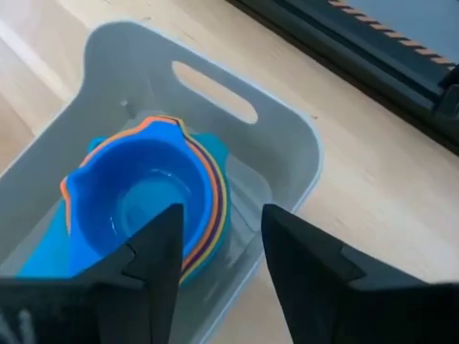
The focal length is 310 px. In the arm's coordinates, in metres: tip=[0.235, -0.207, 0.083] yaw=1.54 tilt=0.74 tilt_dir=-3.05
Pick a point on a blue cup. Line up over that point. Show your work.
Blue cup: pixel (140, 215)
Spot straight below the gripper: (223, 238)
Error right in the image ~ -0.042 m
Error up in the image ~ 0.014 m
Image right, in the arm's axes = (cos(yaw), sin(yaw)) = (cos(1.54), sin(1.54)) = (0.031, 1.000)
Image up, in the arm's axes = (-sin(yaw), cos(yaw)) = (-1.000, 0.031)
Move = error right * image right + error up * image up = -0.042 * (0.031, 1.000) + 0.014 * (-1.000, 0.031) = (-0.015, -0.042) m
Target = tip + move = (0.235, -0.207) + (-0.015, -0.042) = (0.220, -0.249) m
Length of the move = sqrt((-0.015)**2 + (-0.042)**2) = 0.045 m
Lined up to begin with (within 0.02 m)? 0.045 >= 0.02, so no
